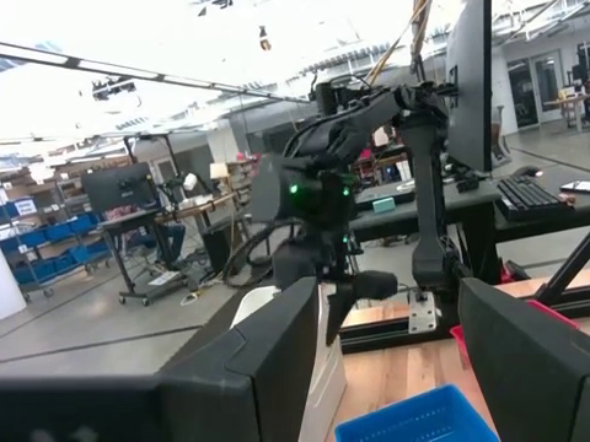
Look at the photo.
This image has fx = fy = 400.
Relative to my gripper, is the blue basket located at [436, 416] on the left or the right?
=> Right
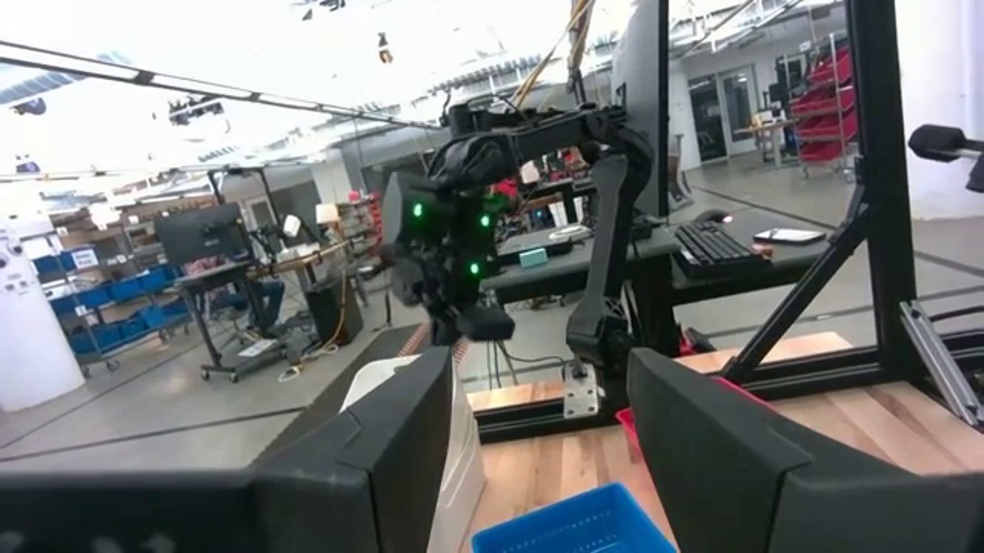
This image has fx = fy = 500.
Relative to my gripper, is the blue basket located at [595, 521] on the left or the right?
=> Right
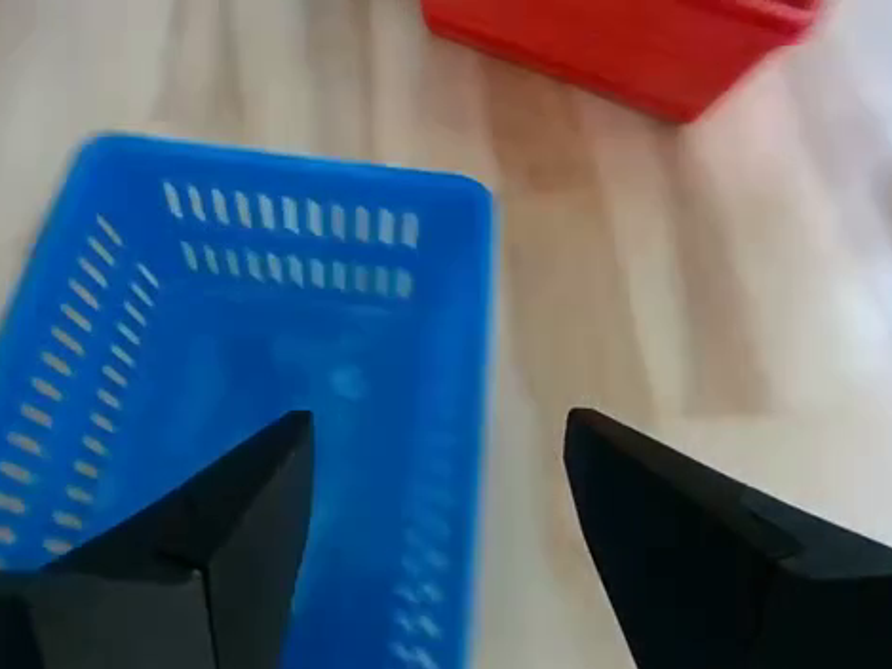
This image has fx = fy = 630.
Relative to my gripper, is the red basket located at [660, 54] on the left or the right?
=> Right
